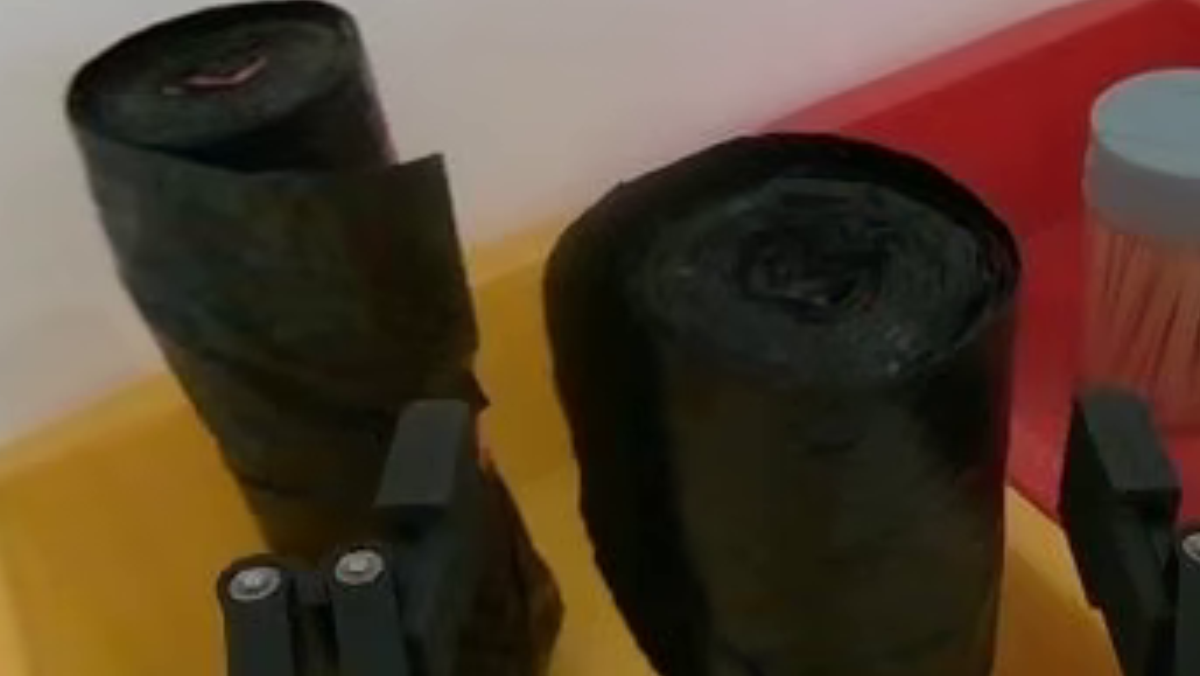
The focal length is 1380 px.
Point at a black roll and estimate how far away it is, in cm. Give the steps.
Position in the image: (778, 309)
Edge pixels: (575, 430), (1005, 430)
Size in pixels = 1005 - 575 = 430 px
True size ~ 5.2 cm
Depth = focal length * true size / size in pixels = 1380 * 5.2 / 430 = 16.7 cm
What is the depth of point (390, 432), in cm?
23.7
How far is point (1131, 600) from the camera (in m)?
0.15
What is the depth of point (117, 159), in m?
0.20
